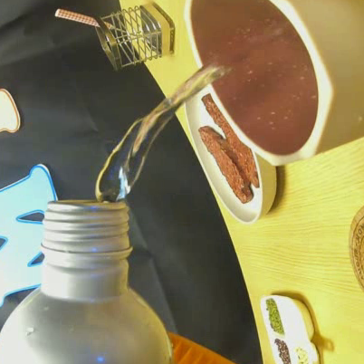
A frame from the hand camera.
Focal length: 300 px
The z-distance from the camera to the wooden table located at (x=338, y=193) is 0.202 m.
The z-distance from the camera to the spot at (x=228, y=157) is 0.365 m.
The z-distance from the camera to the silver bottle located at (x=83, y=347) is 0.068 m.
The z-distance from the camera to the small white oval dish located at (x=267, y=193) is 0.275 m.
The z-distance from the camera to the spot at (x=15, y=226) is 0.622 m.
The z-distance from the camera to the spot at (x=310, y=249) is 0.254 m.
